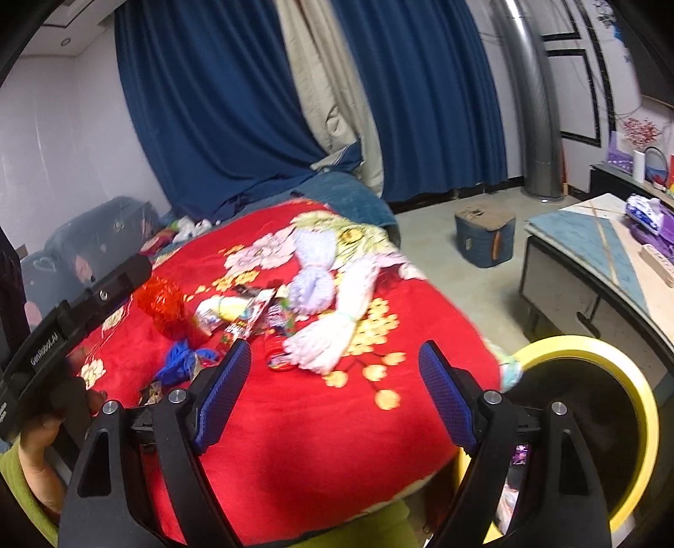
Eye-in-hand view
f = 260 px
Point [478, 220] sits 108 cm from the camera.
The estimated depth of the blanket near [303, 455] from the camera is 16 cm.
The distance from point [529, 380] to the blanket near [303, 455] is 27 cm.
Relative to the camera, point [529, 380] sits at a depth of 23 cm.
